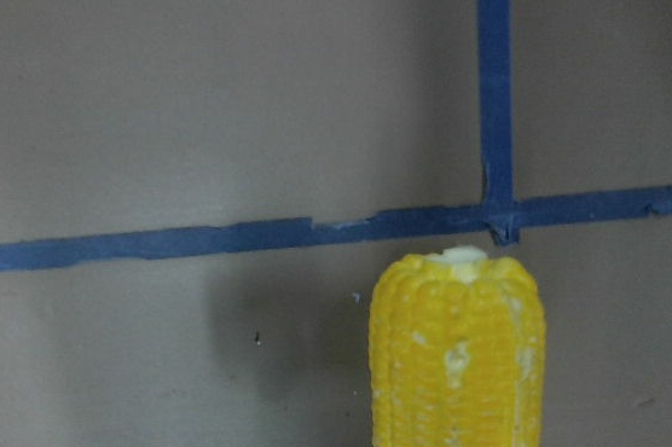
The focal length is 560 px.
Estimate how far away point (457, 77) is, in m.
0.16
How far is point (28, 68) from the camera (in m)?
0.16
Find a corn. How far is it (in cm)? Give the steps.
Location: (459, 402)
Opposite edges: (372, 408), (542, 408)
Size in pixels = 542 - 372 = 170 px
Physical size ~ 4.2 cm
Depth = focal length * physical size / size in pixels = 560 * 4.2 / 170 = 13.8 cm
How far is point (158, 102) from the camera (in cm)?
16.1
